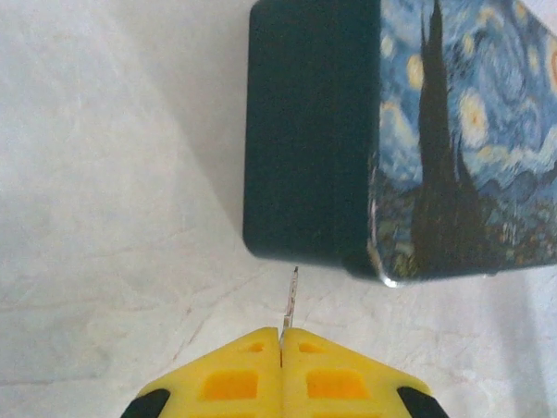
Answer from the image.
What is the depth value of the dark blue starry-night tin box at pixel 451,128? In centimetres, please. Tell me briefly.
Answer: Looks like 12.9 cm.
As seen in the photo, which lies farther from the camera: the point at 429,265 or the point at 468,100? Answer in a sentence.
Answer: The farther one is the point at 468,100.
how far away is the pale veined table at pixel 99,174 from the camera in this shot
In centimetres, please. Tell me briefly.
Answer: 12.8 cm, roughly.
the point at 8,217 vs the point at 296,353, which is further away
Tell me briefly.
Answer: The point at 8,217.
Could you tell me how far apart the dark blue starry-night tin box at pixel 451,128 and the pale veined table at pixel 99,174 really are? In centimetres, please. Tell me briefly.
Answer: approx 12.6 cm
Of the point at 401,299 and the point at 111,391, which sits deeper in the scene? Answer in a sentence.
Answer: The point at 401,299 is the farther one.
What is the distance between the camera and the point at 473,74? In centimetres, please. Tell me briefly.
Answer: 14.1 cm.
